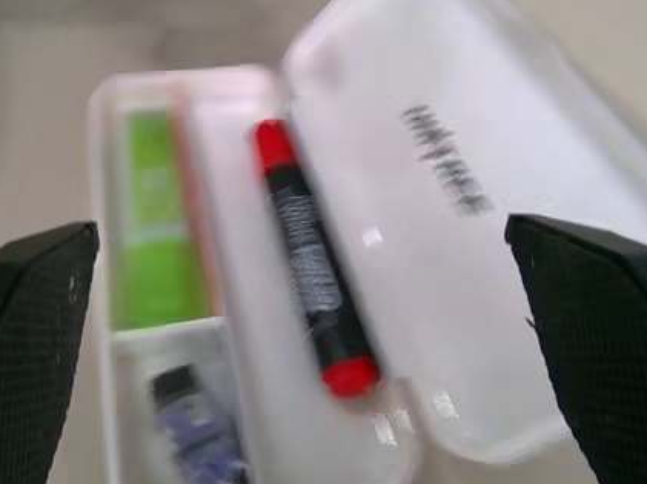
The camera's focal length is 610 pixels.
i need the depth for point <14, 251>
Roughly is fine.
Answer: 3 inches
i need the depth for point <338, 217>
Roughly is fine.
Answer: 9 inches
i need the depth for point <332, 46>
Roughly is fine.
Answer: 11 inches
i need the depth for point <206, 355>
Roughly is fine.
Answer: 8 inches
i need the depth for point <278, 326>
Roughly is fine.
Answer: 9 inches
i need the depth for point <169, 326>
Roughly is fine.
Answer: 8 inches
